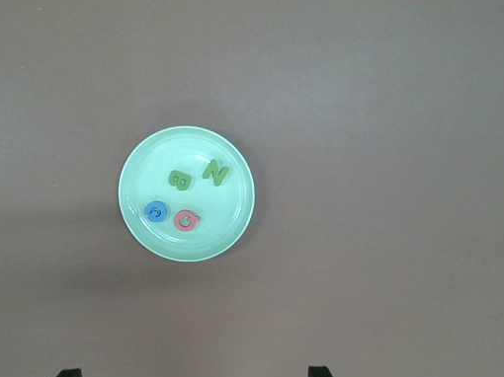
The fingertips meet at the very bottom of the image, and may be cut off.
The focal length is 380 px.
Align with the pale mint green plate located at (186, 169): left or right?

Easy: left.

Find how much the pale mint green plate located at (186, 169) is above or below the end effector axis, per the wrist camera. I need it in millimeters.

Offset is 110 mm up.

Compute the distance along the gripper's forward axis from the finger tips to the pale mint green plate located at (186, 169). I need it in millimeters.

Roughly 420 mm.

